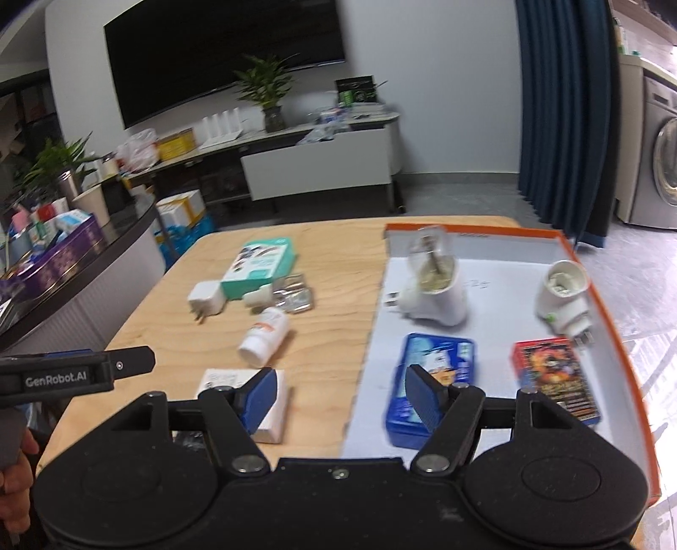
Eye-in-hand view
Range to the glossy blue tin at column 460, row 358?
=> Estimated at 9 inches.
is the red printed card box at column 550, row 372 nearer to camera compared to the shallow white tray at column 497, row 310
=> Yes
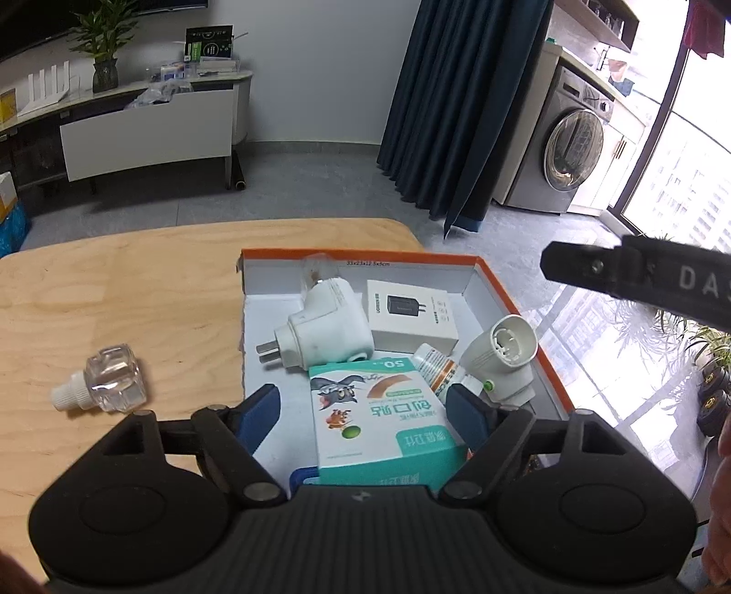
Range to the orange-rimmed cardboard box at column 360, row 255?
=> Estimated at 12 inches.
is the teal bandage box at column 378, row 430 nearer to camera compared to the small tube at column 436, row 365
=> Yes
